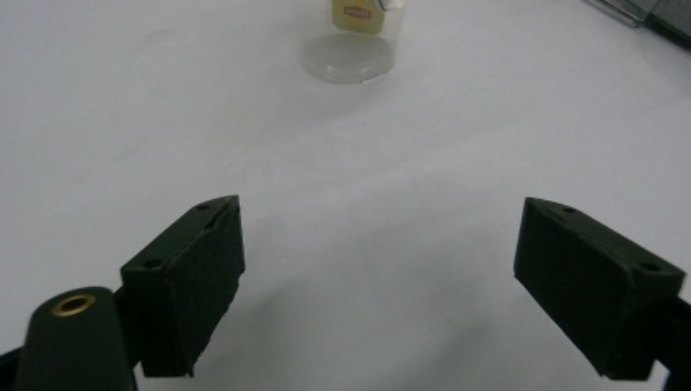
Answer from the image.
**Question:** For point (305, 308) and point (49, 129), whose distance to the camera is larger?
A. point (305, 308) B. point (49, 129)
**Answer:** B

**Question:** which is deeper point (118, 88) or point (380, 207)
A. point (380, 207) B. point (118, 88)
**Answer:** B

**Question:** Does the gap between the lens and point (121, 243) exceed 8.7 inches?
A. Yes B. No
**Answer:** B

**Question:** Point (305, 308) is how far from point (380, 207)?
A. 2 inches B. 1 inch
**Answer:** A

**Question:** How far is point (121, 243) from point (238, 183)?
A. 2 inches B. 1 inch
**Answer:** A

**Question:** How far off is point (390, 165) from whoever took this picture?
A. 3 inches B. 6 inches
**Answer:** B

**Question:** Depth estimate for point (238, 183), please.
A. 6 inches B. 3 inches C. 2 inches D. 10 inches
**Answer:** A

